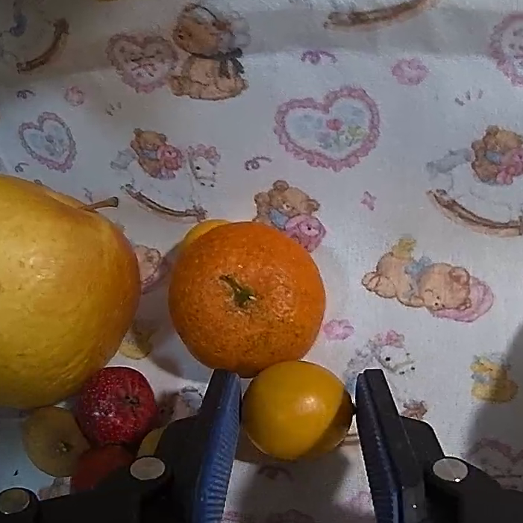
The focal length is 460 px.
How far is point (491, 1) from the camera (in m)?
0.107
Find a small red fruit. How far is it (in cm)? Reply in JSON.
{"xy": [116, 406], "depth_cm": 12.8}
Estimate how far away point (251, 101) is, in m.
0.152
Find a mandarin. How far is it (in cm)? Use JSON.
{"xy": [245, 295], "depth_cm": 13.0}
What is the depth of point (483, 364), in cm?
14.3
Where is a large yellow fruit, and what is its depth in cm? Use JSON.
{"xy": [19, 290], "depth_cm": 10.6}
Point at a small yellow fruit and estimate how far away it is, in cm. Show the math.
Position in the image: (293, 409)
Edges: (297, 360), (297, 459)
Span in pixels = 459 - 360 = 99 px
Physical span ≈ 2.7 cm
Depth = focal length * physical span / span in pixels = 460 * 2.7 / 99 = 12.5 cm
